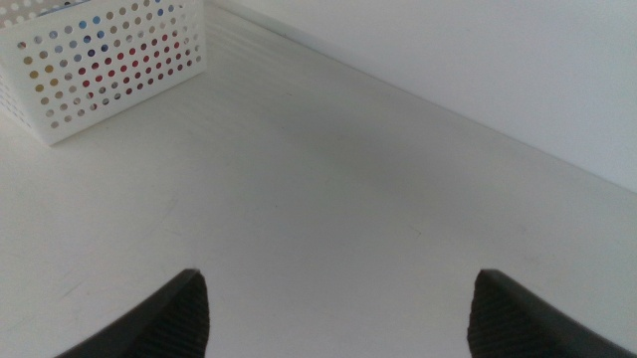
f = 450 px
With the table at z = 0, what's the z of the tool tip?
around 9.7 inches
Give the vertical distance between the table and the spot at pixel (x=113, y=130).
around 0.0 inches
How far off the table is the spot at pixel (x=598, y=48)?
around 5.3 inches
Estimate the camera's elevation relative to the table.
around 13.9 inches
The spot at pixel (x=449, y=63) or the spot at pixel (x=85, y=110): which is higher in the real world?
the spot at pixel (x=449, y=63)
